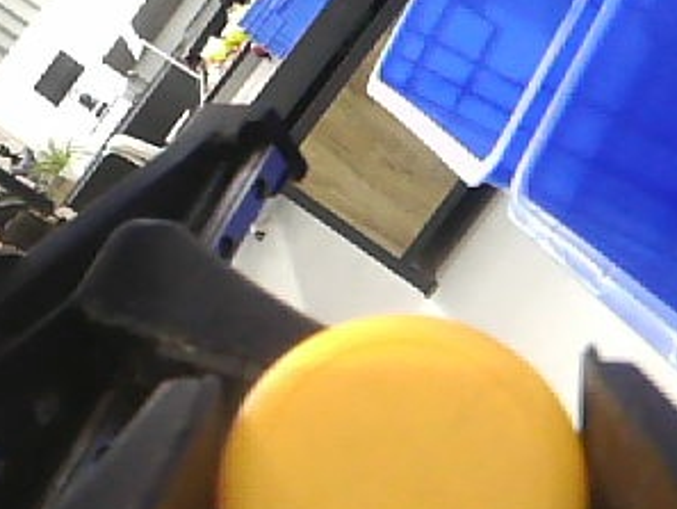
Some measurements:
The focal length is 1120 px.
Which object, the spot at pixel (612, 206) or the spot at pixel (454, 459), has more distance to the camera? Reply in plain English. Looks like the spot at pixel (612, 206).
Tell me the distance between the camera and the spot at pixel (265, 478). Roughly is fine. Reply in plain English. Approximately 4 in.
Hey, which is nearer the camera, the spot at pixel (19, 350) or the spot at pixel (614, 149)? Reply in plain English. The spot at pixel (19, 350) is closest.
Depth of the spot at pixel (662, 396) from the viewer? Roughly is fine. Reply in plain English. It's roughly 4 in from the lens.
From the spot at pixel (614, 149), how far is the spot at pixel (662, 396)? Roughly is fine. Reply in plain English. It's about 19 in.
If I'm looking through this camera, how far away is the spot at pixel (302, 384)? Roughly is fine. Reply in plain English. Looks like 4 in.
